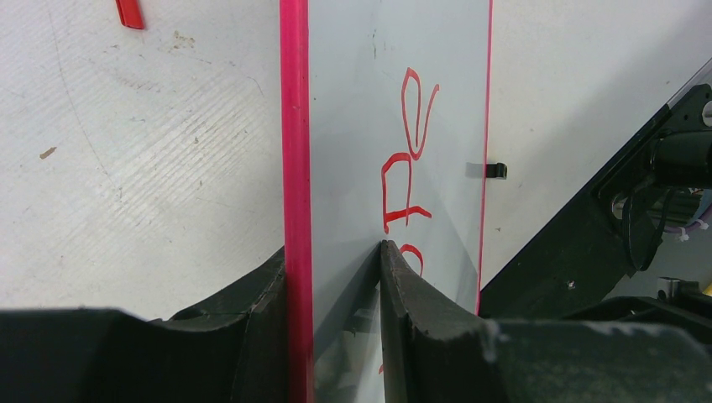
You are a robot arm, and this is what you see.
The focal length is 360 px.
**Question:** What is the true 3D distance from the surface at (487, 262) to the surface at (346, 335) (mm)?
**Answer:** 285 millimetres

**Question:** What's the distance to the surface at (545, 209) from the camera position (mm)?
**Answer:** 386 millimetres

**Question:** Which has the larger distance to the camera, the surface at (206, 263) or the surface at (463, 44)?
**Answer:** the surface at (206, 263)

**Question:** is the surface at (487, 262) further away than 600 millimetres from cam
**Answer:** nope

